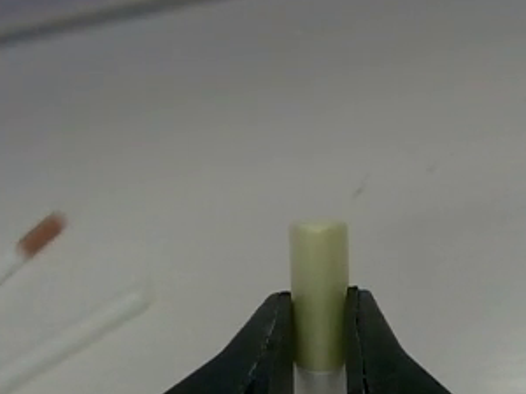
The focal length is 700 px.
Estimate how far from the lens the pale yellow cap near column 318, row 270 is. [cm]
14.2 cm or so.

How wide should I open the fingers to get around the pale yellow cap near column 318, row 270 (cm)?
I'd put it at 1.1 cm.

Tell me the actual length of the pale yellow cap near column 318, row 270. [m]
Maybe 0.031 m.

